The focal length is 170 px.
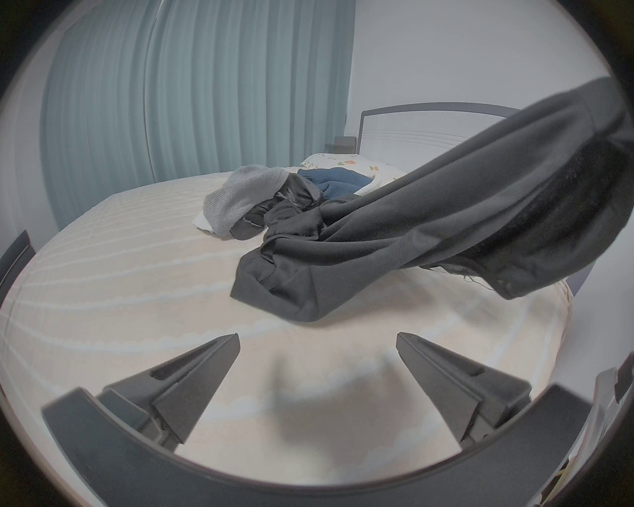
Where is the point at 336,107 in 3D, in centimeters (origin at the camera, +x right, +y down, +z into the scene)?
(17.7, -129.9, 123.9)

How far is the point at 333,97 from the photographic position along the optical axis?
1174 millimetres

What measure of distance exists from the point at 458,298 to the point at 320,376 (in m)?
0.23

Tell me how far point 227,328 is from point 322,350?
105mm

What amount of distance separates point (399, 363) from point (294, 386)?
0.10 metres

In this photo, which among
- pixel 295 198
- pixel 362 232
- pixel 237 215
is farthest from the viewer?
pixel 295 198

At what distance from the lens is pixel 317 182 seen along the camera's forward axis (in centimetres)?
43.6

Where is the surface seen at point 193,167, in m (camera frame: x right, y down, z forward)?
(-1.002, -0.692, 1.117)

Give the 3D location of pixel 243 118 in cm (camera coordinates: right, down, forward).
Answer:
(-56.4, -104.0, 105.3)

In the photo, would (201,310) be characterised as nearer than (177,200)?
Yes

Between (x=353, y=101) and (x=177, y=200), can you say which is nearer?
(x=177, y=200)

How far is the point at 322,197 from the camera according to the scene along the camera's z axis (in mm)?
422

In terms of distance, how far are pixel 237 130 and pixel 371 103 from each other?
1.02 meters

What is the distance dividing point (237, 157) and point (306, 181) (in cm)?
118.5

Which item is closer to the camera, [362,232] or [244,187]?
[362,232]

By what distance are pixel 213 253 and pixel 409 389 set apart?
13.00 inches

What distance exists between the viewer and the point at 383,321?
0.599 ft

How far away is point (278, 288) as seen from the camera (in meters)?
0.20

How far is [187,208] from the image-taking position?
1.436 feet

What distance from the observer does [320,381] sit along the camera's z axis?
0.13 m

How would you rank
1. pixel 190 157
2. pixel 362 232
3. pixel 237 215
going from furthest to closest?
pixel 190 157 > pixel 237 215 > pixel 362 232

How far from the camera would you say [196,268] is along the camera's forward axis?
23.6 centimetres

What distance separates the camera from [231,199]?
28.8cm
